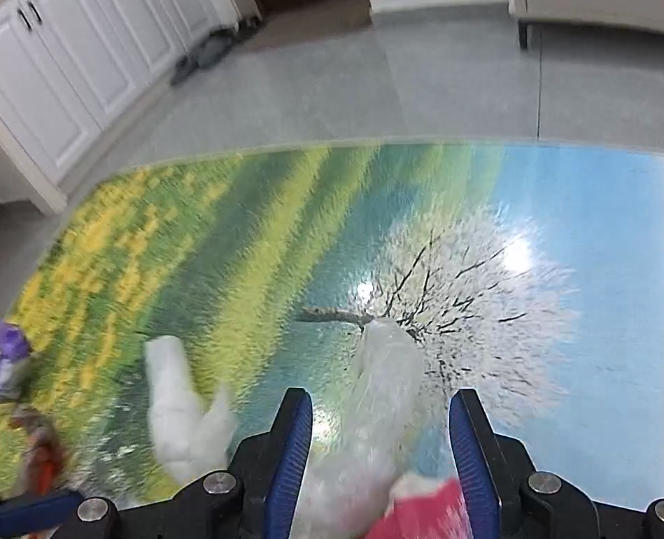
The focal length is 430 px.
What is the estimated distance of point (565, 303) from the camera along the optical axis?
0.16 m

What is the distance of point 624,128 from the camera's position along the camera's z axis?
2.722ft

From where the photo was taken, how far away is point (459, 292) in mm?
177

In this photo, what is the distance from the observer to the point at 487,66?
117.7 centimetres

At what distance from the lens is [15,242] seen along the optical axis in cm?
175.5

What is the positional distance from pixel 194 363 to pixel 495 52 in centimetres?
140.3

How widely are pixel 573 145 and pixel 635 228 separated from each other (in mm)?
66

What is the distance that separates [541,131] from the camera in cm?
91.1

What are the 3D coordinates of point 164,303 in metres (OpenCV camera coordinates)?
(-0.100, 0.019, 0.244)

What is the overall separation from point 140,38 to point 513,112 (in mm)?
1890

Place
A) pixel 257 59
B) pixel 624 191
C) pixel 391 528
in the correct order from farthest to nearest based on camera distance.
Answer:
pixel 257 59 → pixel 624 191 → pixel 391 528

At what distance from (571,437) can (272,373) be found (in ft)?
0.41

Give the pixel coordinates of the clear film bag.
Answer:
[370, 444]

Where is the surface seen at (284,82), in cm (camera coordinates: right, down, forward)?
(-19.5, -71.8, 155.1)

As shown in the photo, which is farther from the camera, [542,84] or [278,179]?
[542,84]

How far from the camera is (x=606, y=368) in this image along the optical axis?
0.13 m

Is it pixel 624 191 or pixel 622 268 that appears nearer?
pixel 622 268

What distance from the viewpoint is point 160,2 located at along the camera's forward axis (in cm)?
189.9
